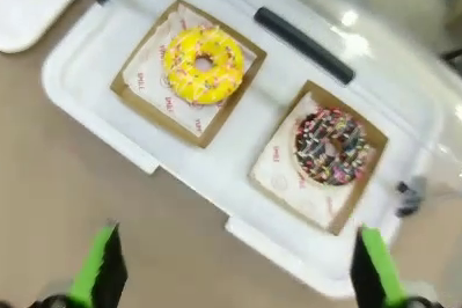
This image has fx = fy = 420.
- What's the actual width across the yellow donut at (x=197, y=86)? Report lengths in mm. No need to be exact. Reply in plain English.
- Somewhere near 92 millimeters.
